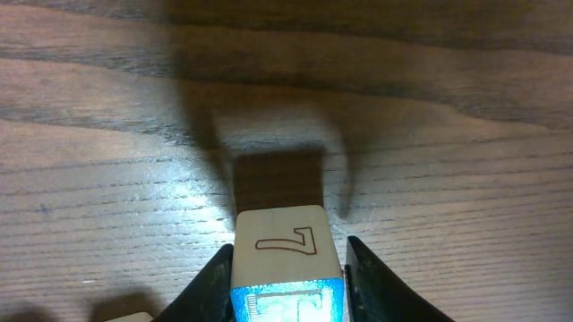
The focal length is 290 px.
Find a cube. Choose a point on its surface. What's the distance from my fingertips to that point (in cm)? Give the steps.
Where the fingertips would meet: at (283, 266), depth ≈ 9.5 cm
Cube: at (287, 281), depth ≈ 7.5 cm
Ahead = object depth - fingertip depth = 7.5 - 9.5 = -2.0 cm
Right of the fingertips ≈ 0.1 cm
Down from the fingertips ≈ -0.3 cm
Straight-line distance = √(ahead² + right² + down²) = √((-2.0)² + 0.1² + (-0.3)²) = 2.0 cm
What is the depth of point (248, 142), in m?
0.087
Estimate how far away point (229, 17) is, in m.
0.071
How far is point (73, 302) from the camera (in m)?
0.116
